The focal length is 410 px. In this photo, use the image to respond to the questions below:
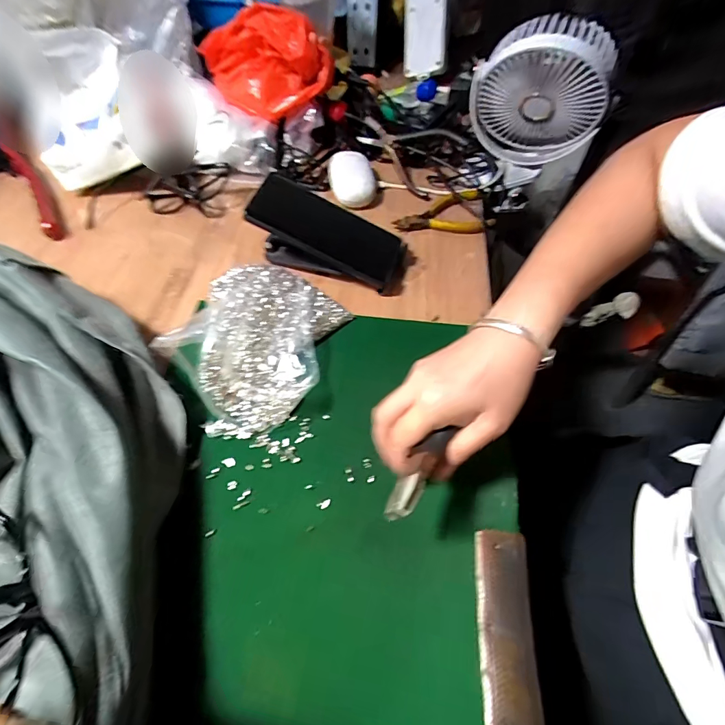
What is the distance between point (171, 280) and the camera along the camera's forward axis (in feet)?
1.472

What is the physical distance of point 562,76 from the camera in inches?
18.73

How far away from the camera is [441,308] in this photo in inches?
16.99

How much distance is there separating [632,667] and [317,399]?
30.8 cm

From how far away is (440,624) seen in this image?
0.271 m

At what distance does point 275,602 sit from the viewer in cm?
27.0

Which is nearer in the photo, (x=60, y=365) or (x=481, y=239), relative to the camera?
(x=60, y=365)

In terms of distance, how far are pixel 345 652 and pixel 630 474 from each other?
283mm

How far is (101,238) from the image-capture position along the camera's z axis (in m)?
0.488

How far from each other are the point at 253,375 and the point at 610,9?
0.863 metres

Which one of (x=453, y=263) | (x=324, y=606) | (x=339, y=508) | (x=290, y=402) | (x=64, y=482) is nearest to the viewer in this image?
(x=64, y=482)

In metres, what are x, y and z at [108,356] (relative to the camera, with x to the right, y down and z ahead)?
(-0.205, -0.005, 0.312)

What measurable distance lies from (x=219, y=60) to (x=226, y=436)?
1.897ft

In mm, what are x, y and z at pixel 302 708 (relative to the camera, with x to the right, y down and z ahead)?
(-37, 212, 240)

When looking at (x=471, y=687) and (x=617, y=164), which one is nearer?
(x=471, y=687)

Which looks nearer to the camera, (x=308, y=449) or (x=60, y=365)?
(x=60, y=365)

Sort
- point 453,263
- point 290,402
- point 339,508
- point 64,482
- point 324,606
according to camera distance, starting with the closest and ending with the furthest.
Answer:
point 64,482, point 324,606, point 339,508, point 290,402, point 453,263

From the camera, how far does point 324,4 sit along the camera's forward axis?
24.49 inches

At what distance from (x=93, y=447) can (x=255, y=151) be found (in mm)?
444

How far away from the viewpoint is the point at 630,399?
128.2 centimetres

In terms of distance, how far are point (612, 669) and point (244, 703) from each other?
0.267m

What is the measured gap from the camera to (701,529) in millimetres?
235

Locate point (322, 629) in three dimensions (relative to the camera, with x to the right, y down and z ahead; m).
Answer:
(-0.028, 0.179, 0.265)
